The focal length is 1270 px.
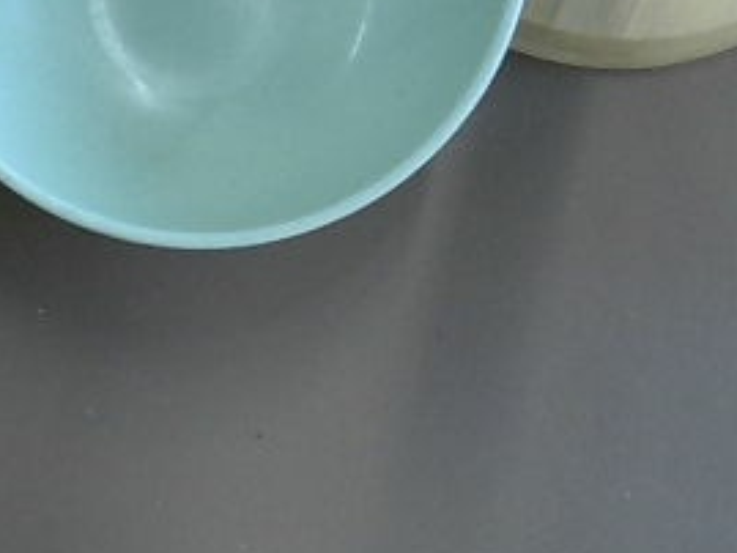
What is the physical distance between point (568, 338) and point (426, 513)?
2.23 inches

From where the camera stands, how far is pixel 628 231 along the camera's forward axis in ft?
1.087

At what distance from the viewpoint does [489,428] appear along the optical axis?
32.5 centimetres

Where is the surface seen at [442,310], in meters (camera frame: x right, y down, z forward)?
(0.018, 0.009, 0.324)

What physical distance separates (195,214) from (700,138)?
137mm

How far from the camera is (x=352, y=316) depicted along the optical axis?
1.052ft

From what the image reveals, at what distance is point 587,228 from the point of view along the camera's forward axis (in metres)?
0.330

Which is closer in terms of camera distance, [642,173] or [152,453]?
[152,453]

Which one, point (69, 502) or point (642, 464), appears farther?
point (642, 464)

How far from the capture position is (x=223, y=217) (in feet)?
0.884

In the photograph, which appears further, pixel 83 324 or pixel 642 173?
pixel 642 173

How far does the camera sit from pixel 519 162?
328 millimetres

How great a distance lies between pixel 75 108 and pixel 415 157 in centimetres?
8.4

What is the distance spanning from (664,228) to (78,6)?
0.156 metres

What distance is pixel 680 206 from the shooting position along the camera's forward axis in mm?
334

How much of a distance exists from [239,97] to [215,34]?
17 mm

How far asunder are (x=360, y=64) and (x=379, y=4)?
0.049 feet

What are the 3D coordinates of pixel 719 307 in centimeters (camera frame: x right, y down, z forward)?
(8.7, 0.8, 33.4)

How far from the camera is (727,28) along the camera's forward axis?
12.91 inches

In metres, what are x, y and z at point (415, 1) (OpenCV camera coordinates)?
(0.010, -0.062, 0.292)

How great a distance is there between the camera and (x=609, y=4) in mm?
323
